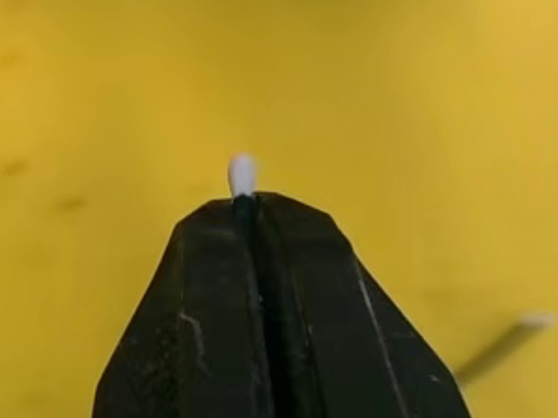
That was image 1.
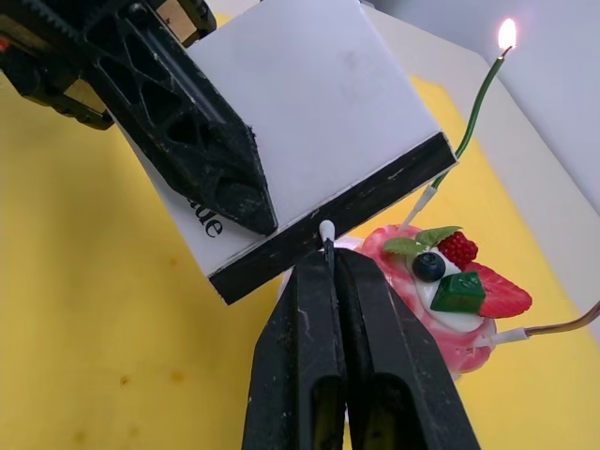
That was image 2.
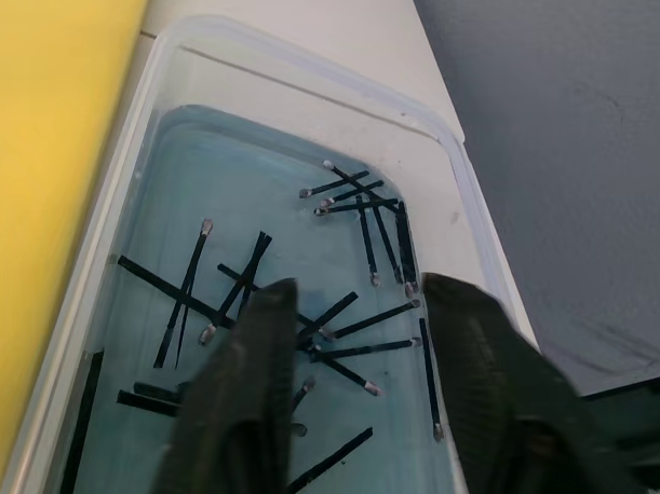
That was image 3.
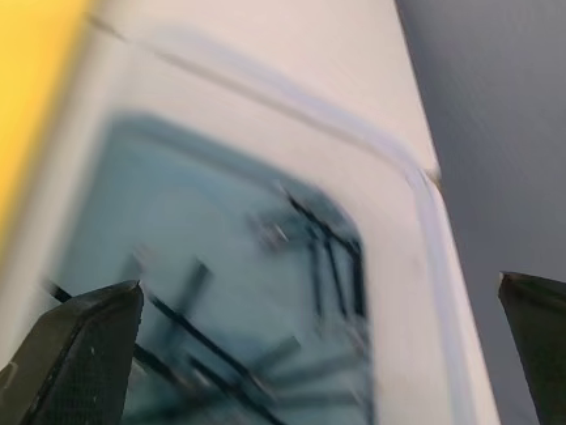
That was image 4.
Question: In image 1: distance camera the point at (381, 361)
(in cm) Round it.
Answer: 7 cm

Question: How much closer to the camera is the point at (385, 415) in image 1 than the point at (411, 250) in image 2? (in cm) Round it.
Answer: 11 cm

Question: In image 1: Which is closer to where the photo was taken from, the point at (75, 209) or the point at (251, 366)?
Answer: the point at (251, 366)

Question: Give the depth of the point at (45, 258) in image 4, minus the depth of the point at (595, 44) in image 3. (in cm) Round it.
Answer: -17 cm

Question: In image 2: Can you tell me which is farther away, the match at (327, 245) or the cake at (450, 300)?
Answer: the cake

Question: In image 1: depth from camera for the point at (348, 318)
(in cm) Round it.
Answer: 7 cm

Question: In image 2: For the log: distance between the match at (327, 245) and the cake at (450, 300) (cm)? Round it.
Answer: 9 cm

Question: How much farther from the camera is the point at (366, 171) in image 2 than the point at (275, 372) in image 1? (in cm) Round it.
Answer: 4 cm

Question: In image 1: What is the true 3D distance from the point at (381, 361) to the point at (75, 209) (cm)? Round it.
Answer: 16 cm

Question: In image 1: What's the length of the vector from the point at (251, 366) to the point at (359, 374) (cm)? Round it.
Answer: 1 cm

